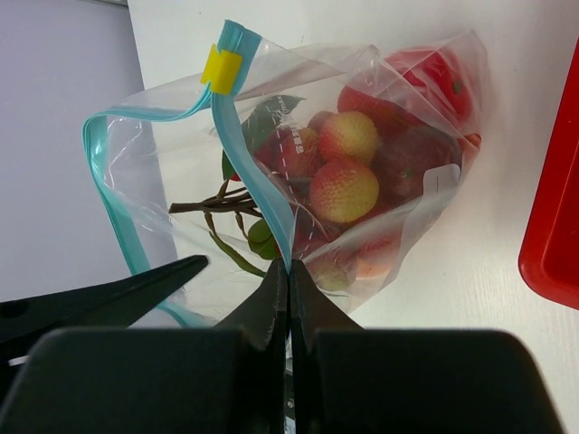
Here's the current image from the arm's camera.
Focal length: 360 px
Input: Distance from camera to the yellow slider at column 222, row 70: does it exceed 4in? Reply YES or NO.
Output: YES.
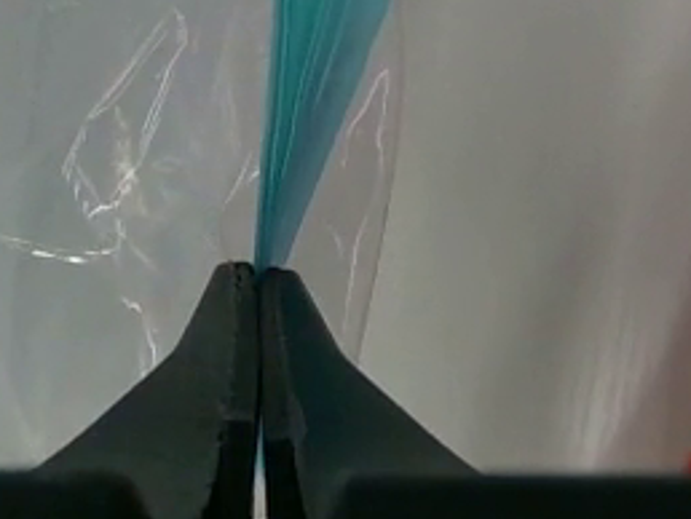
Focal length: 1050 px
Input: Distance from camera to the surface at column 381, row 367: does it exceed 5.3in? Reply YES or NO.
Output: YES.
